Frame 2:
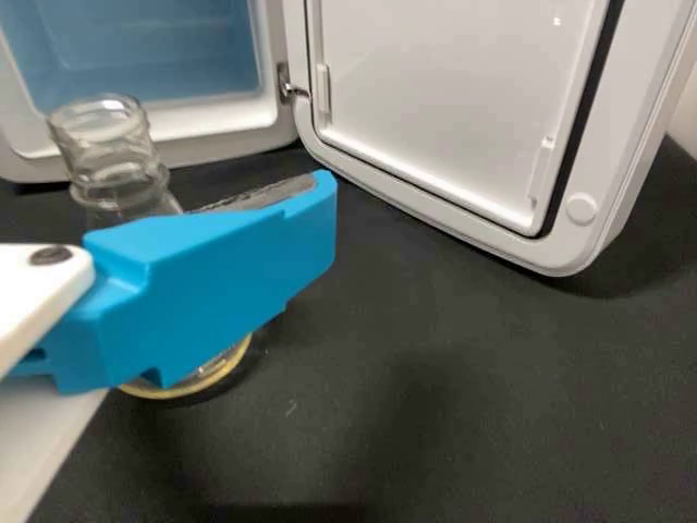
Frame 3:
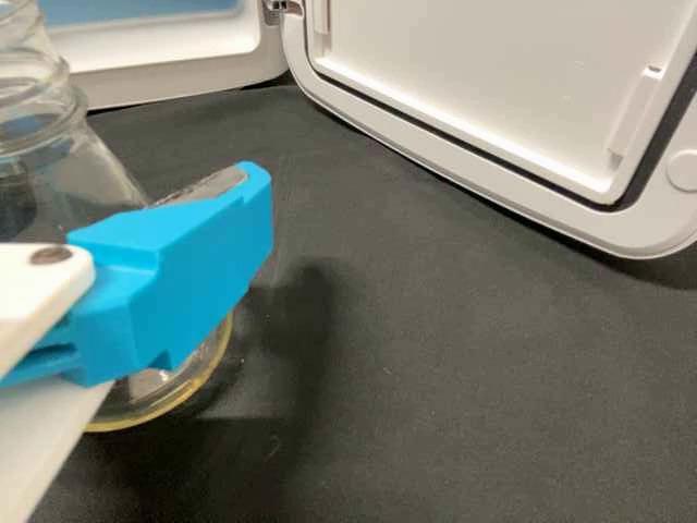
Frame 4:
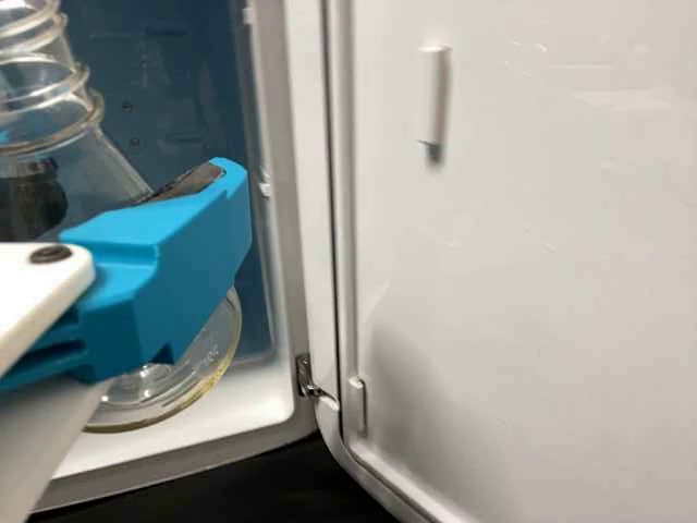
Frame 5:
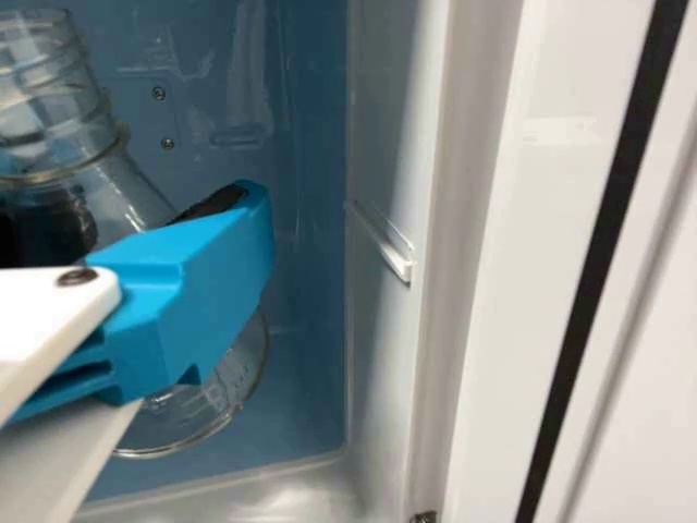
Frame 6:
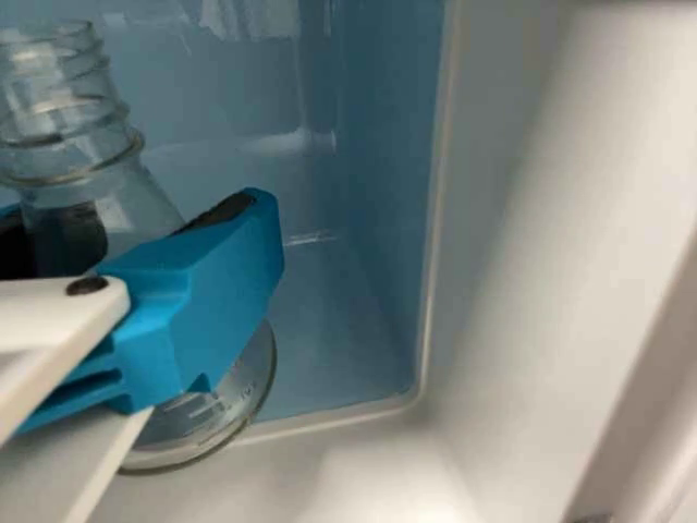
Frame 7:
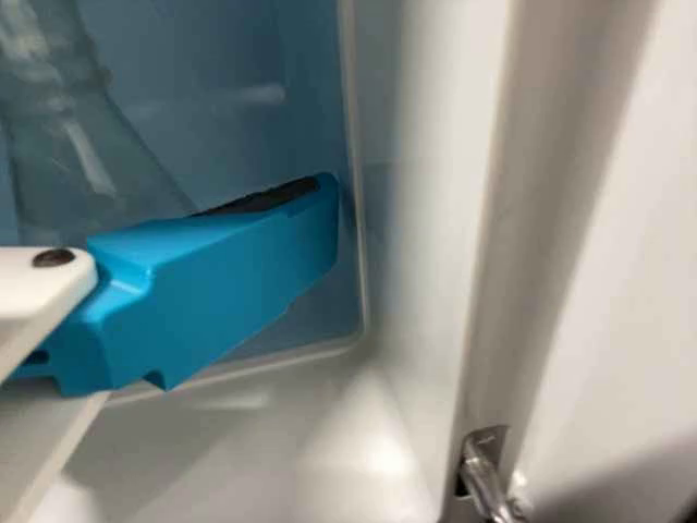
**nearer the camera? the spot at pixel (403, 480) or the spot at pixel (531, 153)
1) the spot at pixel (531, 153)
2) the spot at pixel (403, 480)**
1) the spot at pixel (531, 153)

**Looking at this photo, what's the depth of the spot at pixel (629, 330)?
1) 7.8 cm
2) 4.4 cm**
1) 7.8 cm

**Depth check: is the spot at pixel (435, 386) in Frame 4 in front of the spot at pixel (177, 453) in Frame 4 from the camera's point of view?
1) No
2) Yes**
2) Yes

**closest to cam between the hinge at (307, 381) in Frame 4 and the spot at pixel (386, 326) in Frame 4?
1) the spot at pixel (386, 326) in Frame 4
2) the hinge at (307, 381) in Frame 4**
1) the spot at pixel (386, 326) in Frame 4

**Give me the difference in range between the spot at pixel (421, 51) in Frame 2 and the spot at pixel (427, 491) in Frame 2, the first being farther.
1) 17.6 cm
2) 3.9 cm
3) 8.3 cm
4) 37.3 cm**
3) 8.3 cm

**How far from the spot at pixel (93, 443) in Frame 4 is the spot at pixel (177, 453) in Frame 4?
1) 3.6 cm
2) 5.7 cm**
2) 5.7 cm

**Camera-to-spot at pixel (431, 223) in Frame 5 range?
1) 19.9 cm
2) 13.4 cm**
2) 13.4 cm

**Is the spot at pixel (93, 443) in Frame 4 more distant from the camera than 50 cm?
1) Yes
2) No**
2) No

